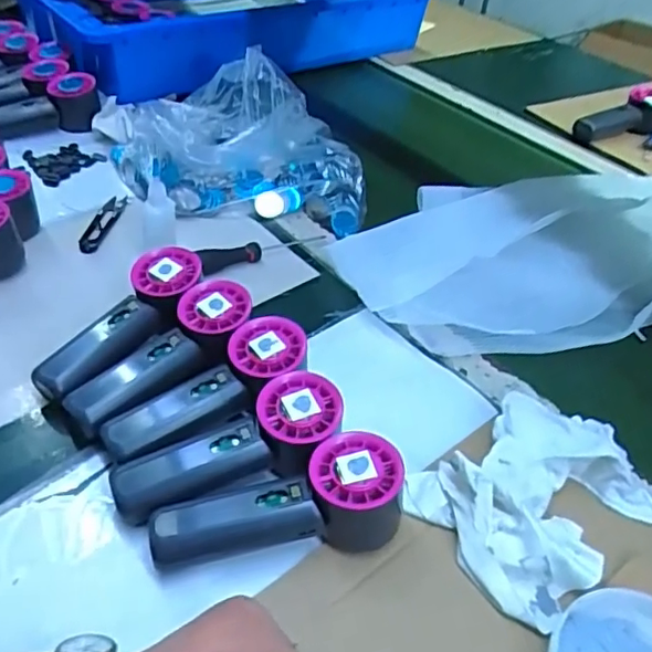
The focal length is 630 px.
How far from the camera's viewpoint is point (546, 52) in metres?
1.283

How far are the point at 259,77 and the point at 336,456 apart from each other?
49.1 centimetres

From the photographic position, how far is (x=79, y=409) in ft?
1.423

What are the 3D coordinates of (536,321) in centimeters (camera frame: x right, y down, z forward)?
(19.2, -0.5, 59.3)

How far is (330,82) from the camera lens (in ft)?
3.341

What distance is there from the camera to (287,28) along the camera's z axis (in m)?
0.902

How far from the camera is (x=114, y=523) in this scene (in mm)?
406

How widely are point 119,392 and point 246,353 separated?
0.311 ft

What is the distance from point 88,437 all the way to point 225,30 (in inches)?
24.26

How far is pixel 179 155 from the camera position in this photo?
2.190 ft

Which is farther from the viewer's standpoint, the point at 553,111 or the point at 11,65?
the point at 553,111

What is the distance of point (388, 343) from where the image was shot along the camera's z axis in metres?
0.549

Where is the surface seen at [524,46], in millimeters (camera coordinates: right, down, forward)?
(395, -557, 1252)

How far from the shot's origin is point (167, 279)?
0.506 metres

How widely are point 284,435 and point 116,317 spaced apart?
176 millimetres

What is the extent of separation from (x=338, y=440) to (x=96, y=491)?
0.168 metres

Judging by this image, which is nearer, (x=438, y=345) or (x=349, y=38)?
(x=438, y=345)

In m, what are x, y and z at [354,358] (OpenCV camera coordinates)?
(0.023, 0.027, 0.541)

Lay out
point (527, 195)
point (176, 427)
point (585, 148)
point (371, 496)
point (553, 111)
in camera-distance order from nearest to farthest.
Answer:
point (371, 496), point (176, 427), point (527, 195), point (585, 148), point (553, 111)

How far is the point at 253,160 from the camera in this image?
27.08 inches

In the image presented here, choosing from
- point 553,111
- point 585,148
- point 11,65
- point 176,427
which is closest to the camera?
point 176,427

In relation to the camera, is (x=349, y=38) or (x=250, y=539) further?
(x=349, y=38)

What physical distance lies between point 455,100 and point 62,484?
85.9 centimetres
